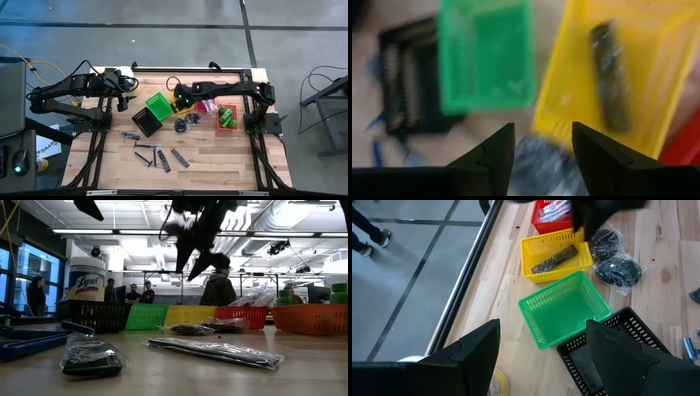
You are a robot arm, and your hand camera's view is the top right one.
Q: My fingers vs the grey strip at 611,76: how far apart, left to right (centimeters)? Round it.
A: Maybe 8 centimeters right.
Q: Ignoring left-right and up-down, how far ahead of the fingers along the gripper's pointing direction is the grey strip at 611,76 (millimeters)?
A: 93 millimeters in the pointing direction.
